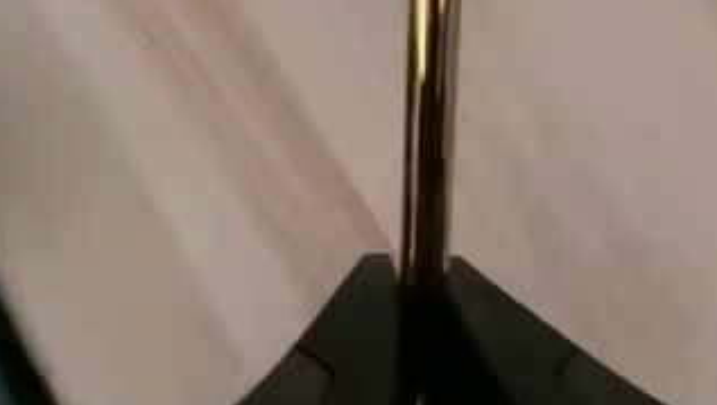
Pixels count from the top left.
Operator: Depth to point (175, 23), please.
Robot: 18.5 cm.
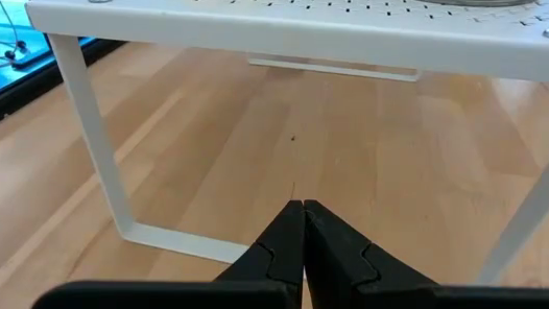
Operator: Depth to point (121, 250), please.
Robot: 22.9 cm.
